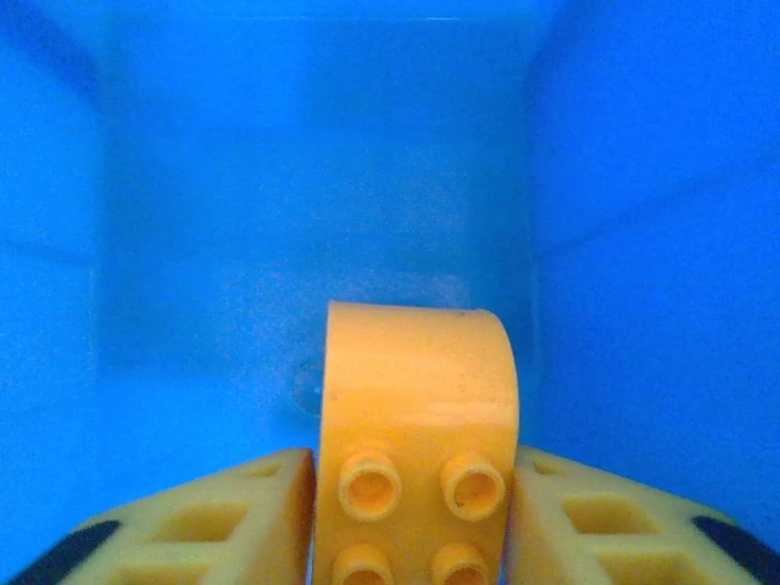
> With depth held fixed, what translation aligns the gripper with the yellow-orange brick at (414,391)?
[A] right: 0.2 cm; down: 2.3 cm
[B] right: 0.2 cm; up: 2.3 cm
B
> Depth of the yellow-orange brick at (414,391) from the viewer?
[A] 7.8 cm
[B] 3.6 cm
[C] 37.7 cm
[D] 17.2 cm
A
